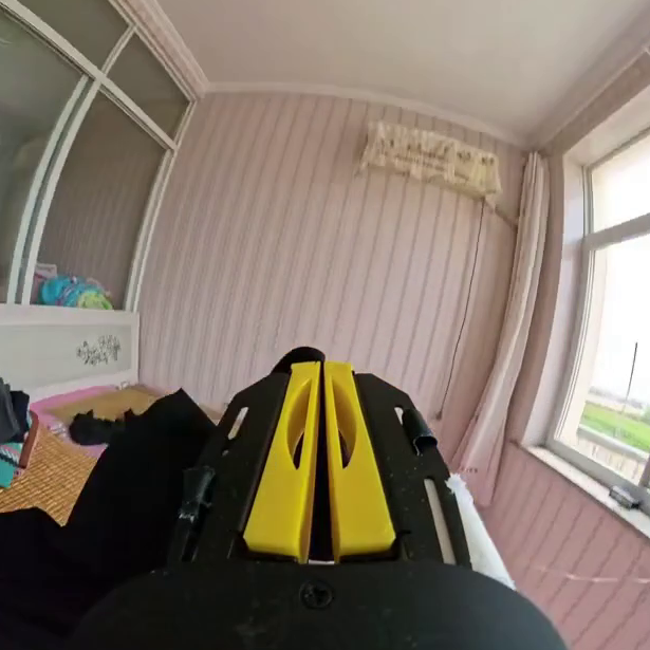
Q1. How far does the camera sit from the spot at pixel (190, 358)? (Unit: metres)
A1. 1.85 m

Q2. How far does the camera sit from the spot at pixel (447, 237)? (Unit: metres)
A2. 1.73 m

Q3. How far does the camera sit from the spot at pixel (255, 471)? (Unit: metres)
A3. 0.07 m

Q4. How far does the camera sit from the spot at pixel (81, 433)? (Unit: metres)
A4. 0.98 m

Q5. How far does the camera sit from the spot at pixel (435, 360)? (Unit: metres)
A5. 1.73 m

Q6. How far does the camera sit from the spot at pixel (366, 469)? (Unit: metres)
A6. 0.07 m

